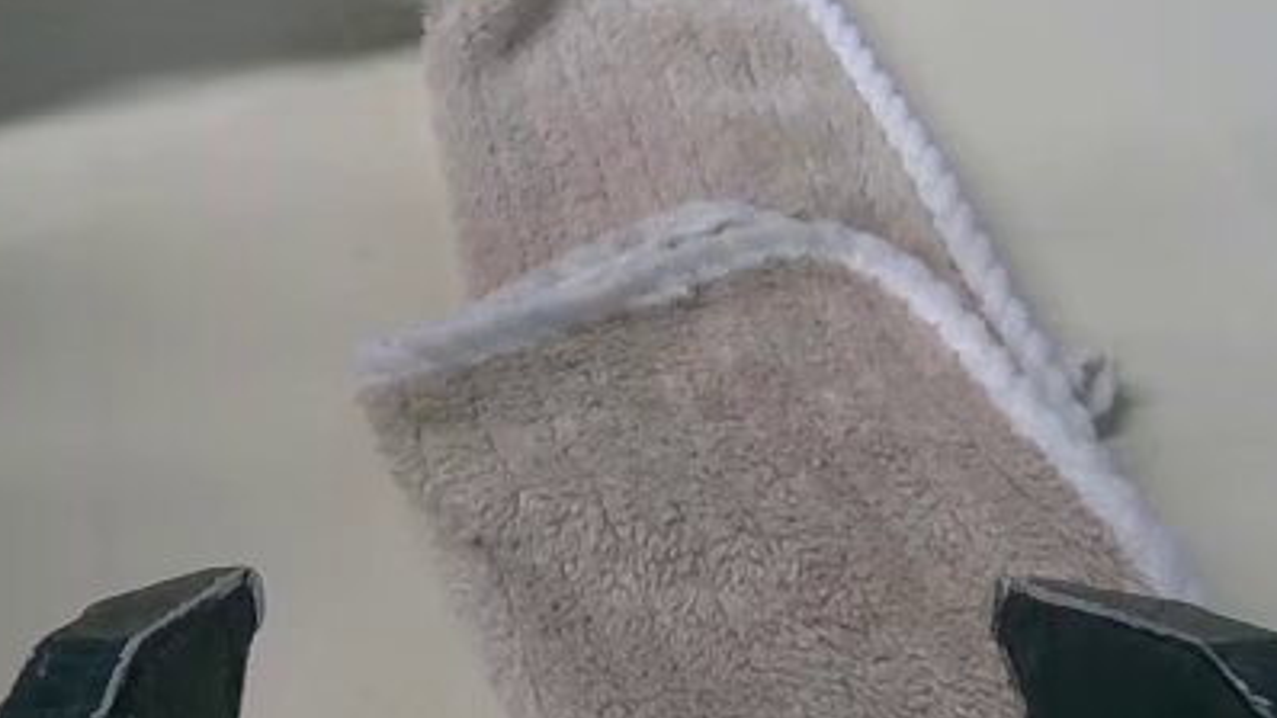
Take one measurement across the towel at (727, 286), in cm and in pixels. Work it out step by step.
True size: about 14.0 cm
Edge pixels: (380, 439), (953, 188)
Size in pixels = sqrt((953 - 380)^2 + (439 - 188)^2) = 626 px
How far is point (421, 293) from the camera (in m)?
0.285
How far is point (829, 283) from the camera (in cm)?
27.4
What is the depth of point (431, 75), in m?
0.323
